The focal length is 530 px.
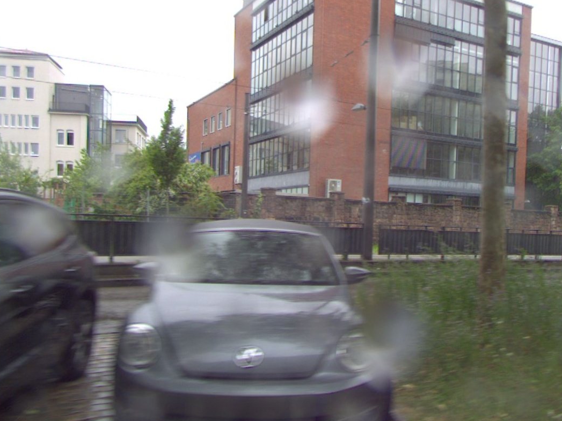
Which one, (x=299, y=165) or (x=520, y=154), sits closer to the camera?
(x=299, y=165)

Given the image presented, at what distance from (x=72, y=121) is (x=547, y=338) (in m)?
77.6

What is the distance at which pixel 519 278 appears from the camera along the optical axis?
22.5 ft

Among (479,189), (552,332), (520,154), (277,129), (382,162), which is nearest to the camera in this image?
(552,332)

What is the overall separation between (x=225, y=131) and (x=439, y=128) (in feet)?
58.7

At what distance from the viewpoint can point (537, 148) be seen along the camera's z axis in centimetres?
4389

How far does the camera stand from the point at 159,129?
23120 mm

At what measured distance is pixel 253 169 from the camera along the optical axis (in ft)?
134

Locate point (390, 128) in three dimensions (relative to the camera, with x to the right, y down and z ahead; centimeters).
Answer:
(729, -522, 3540)

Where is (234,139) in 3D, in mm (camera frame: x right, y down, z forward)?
(-3863, -5619, 44172)

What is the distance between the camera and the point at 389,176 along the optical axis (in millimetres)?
35415

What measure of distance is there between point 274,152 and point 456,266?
3710 cm

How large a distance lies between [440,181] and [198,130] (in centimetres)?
2455

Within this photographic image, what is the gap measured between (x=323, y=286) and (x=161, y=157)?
20.4m

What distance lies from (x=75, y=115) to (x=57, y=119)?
9.00 feet

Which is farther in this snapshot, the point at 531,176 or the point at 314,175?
the point at 531,176

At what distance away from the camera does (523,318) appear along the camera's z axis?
228 inches

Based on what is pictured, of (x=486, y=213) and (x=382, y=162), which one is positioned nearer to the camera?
(x=486, y=213)

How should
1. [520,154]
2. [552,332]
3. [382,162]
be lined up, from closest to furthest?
1. [552,332]
2. [382,162]
3. [520,154]

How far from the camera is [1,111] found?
242ft

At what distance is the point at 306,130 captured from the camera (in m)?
33.5

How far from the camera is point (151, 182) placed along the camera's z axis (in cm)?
2673

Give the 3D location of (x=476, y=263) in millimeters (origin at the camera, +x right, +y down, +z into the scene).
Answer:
(2398, 619, 6472)
